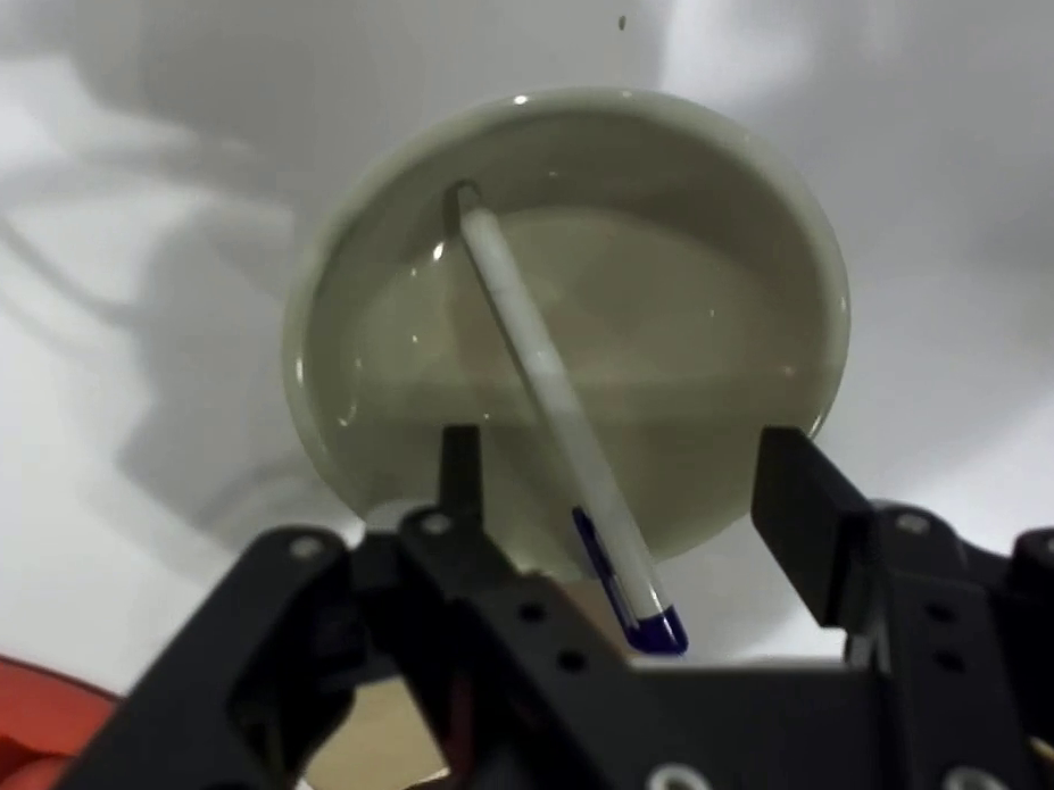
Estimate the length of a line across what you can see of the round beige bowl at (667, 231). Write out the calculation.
Physical size ≈ 12.8 cm
Opposite edges: (316, 241), (827, 406)
Apparent size = √((827 − 316)² + (406 − 241)²) = 537 px
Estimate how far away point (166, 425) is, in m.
0.283
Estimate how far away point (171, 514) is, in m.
0.304
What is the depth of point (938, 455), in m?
0.294
